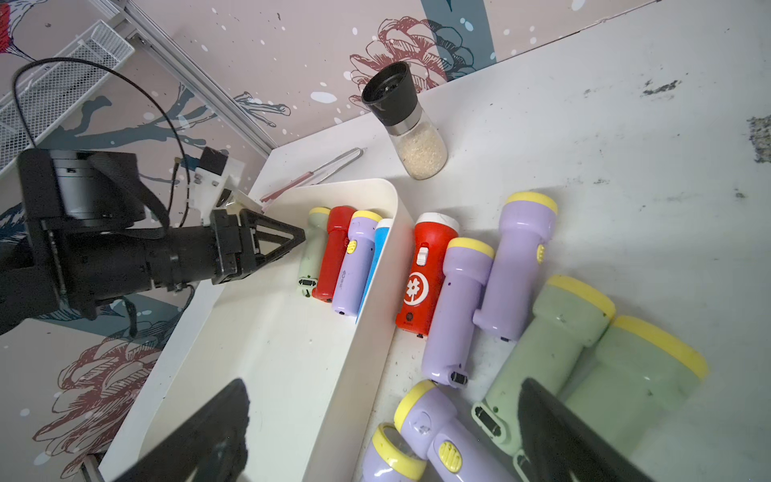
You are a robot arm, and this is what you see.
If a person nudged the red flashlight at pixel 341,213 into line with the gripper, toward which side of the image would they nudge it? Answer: Right
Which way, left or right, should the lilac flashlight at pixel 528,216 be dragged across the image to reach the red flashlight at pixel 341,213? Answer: Left
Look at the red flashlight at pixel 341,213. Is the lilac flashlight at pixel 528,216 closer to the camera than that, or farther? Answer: Closer
